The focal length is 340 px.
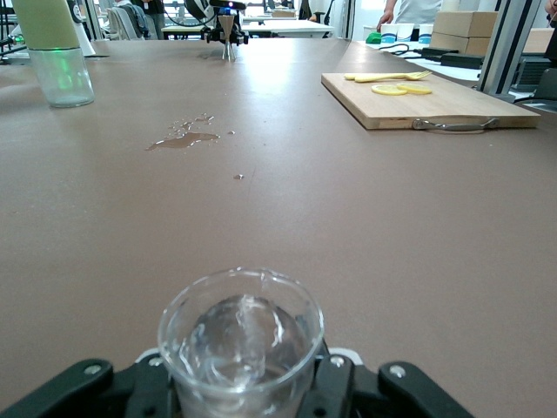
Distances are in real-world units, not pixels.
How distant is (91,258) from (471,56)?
1.090 m

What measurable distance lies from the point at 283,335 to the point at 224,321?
0.025 metres

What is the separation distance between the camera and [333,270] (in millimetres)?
205

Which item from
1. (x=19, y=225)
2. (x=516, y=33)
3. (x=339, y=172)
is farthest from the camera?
(x=516, y=33)

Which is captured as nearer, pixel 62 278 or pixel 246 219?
pixel 62 278

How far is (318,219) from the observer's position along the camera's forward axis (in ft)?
0.833

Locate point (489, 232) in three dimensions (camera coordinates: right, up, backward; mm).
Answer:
(150, -16, -240)

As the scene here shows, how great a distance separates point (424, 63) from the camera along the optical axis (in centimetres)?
98.0

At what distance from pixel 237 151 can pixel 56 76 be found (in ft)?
1.163

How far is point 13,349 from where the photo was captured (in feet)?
0.515

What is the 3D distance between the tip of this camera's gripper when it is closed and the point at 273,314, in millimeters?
38

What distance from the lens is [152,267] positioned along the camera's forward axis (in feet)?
0.680

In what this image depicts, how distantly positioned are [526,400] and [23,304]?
246 mm

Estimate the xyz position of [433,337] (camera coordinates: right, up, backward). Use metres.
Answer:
(0.075, -0.062, -0.164)

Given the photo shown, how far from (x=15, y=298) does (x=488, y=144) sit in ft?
1.522

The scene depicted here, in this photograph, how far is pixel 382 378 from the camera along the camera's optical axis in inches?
4.00

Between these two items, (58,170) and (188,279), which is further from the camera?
(58,170)

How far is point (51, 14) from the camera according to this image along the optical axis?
47.7 cm

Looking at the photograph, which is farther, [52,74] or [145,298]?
[52,74]

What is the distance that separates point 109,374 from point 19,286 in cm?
13.6

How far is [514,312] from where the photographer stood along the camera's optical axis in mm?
177

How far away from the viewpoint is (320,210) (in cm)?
26.6

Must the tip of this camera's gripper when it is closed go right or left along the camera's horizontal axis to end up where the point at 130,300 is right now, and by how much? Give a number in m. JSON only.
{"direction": "left", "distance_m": 0.072}

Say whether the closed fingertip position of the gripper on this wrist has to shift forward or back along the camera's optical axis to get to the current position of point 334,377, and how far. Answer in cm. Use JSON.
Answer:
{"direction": "back", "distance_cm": 5.8}

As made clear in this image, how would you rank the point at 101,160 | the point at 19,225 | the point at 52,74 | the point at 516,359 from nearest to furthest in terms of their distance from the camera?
1. the point at 516,359
2. the point at 19,225
3. the point at 101,160
4. the point at 52,74

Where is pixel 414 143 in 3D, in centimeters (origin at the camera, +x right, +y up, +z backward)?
(15.8, 7.9, -39.7)

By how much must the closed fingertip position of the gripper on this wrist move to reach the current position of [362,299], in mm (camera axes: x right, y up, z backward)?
(56, 11, -22)
